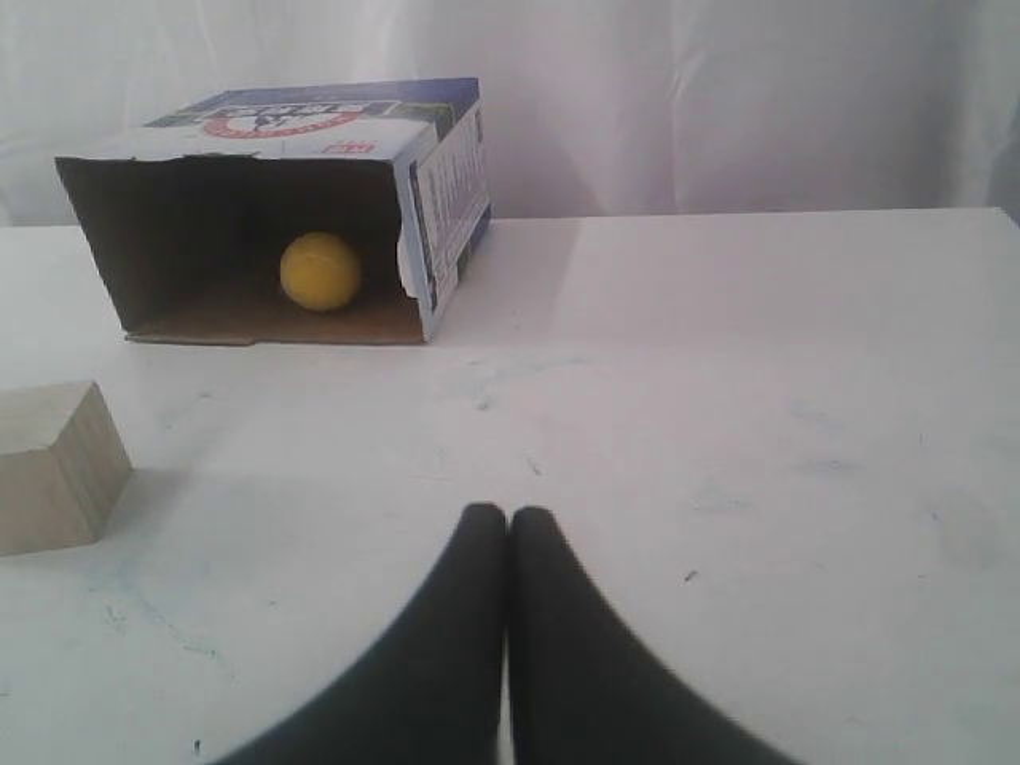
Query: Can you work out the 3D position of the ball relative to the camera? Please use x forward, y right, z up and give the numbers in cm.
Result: 58.5, -13.9, 6.2
